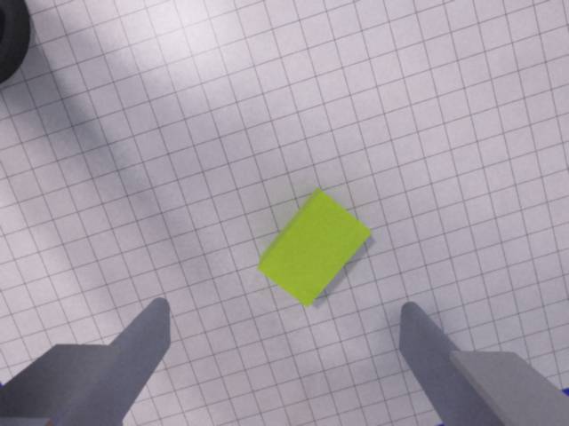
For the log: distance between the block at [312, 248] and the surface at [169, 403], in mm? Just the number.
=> 176
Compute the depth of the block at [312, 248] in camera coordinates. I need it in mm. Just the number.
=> 251
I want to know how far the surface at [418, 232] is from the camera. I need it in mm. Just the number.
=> 283
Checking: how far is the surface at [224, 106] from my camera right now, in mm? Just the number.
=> 269
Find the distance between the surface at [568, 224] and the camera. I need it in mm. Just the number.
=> 282
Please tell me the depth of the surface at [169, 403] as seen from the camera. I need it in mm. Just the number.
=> 302
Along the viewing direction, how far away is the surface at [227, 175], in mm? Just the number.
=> 276
